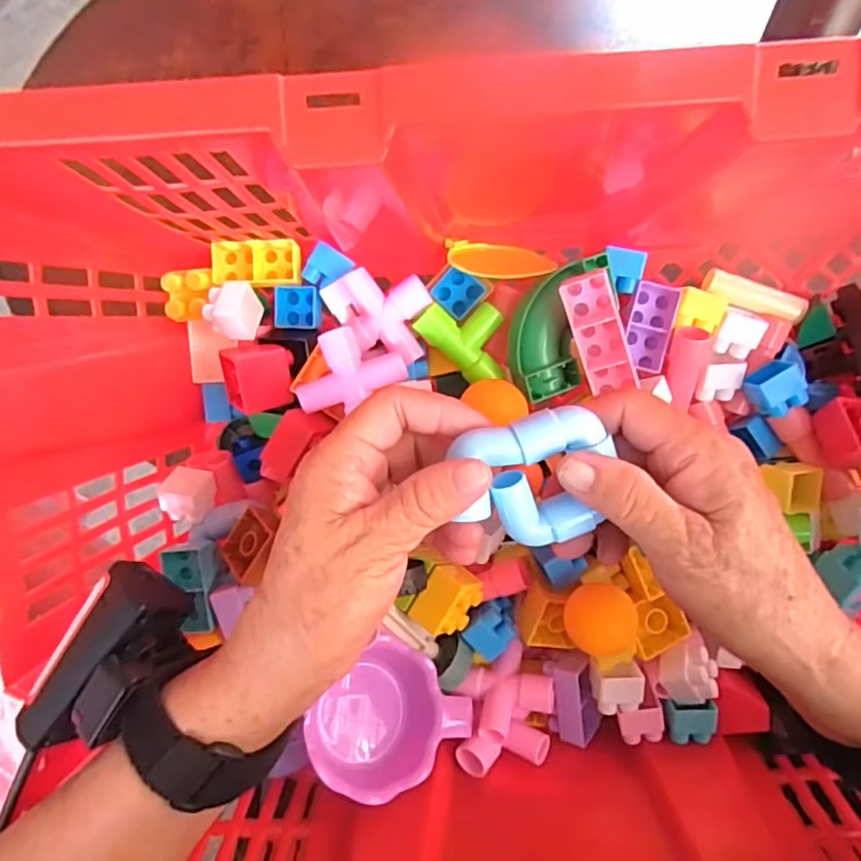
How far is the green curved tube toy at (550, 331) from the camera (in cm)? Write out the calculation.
Endpoints: (567, 263), (533, 405)
Physical size ~ 8.0 cm
Size in pixels = sqrt((567 - 533)**2 + (405 - 263)**2) = 146 px
Focal length ~ 620 px
Distance from the camera = focal length * physical size / size in pixels = 620 * 8.0 / 146 = 34.0 cm
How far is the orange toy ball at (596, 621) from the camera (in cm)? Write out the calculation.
Endpoints: (600, 581), (600, 659)
Physical size ~ 4.2 cm
Size in pixels = 659 - 581 = 78 px
Distance from the camera = focal length * physical size / size in pixels = 620 * 4.2 / 78 = 33.4 cm
